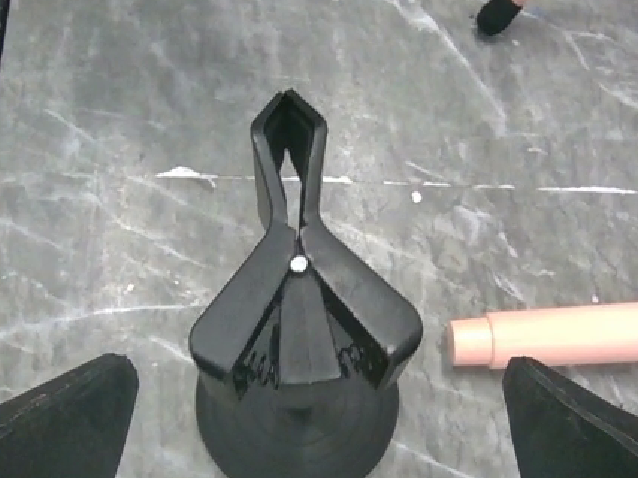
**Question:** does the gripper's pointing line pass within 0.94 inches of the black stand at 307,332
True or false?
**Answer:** true

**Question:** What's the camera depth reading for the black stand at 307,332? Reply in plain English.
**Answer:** The black stand at 307,332 sits about 5.7 inches away.

